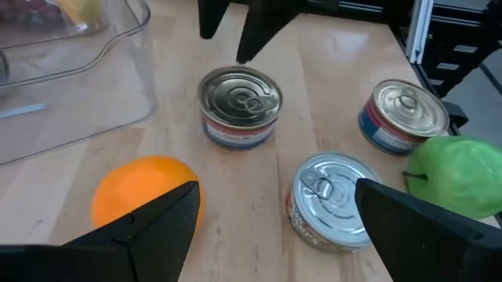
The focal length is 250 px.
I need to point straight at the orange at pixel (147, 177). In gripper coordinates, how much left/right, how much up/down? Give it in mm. You'd move 80 mm left and 22 mm down.
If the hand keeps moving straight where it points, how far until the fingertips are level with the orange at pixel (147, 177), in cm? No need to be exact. The orange at pixel (147, 177) is 5 cm ahead.
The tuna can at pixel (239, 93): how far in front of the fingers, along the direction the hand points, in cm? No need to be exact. 16 cm or so.
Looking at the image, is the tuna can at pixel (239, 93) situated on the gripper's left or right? From what I can see, left.
